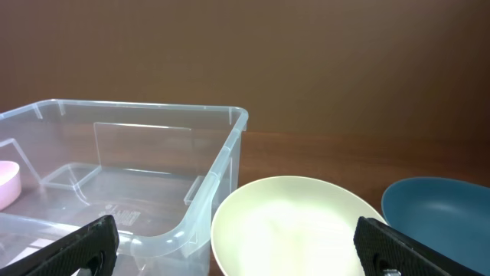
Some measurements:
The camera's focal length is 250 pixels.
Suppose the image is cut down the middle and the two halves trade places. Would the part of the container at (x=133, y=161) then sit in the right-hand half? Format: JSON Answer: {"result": "yes"}
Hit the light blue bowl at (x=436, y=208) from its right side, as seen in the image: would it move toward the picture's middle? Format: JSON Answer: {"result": "yes"}
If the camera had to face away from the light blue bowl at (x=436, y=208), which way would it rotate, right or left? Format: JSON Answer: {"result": "left"}
